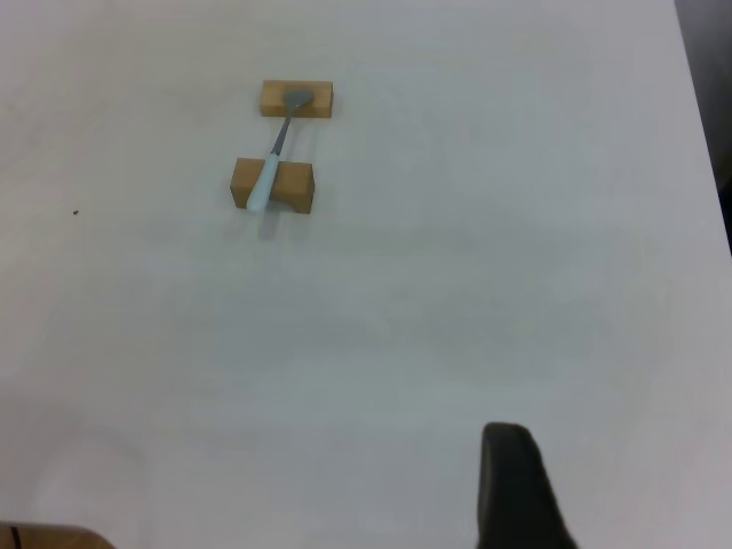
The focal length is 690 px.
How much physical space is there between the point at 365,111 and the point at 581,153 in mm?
201

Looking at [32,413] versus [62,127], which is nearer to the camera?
[32,413]

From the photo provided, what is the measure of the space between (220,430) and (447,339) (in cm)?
18.5

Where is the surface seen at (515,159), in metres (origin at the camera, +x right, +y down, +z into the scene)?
(0.140, -0.109, 0.628)

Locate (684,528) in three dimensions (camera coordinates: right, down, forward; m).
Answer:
(0.220, 0.169, 0.476)

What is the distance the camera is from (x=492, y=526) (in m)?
0.09

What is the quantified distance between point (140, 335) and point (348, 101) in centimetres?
29.2

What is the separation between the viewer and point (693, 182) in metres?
0.61

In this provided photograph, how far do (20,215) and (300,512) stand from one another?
0.35m

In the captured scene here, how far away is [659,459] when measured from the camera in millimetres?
499

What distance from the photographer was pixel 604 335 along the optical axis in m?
0.55

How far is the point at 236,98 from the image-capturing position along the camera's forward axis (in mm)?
663

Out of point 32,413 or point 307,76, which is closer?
point 32,413

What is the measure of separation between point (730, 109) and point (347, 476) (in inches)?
31.83

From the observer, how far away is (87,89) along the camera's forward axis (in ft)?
2.19

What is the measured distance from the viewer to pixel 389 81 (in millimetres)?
674

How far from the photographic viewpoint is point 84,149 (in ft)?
2.08

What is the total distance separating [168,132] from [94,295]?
174 mm

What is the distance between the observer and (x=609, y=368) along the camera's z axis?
20.93 inches

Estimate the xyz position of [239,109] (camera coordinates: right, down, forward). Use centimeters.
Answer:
(-11.3, -16.2, 65.8)

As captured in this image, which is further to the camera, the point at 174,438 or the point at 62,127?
the point at 62,127
